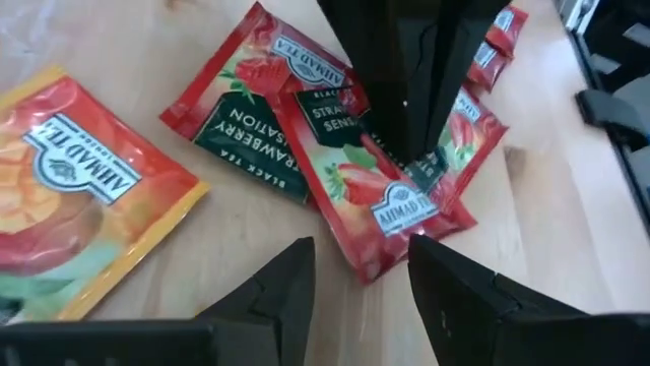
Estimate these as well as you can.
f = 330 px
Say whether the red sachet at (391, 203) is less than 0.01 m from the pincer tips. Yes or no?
no
